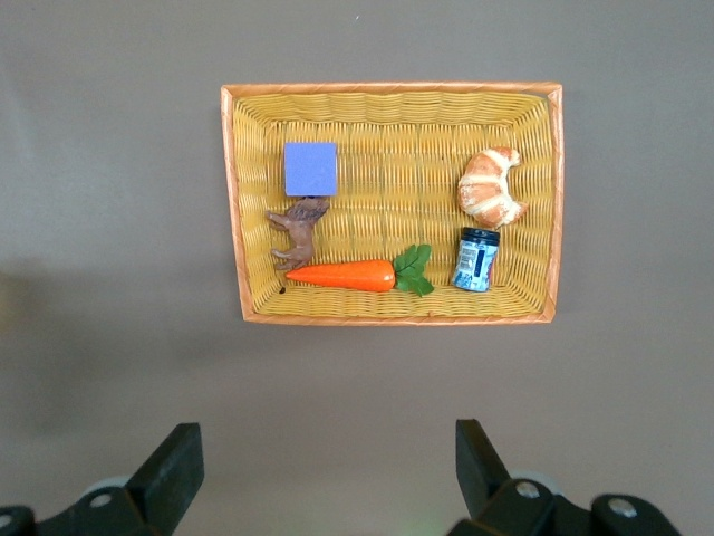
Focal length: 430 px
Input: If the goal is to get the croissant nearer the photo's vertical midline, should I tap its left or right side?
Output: right
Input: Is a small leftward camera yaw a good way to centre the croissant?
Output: no
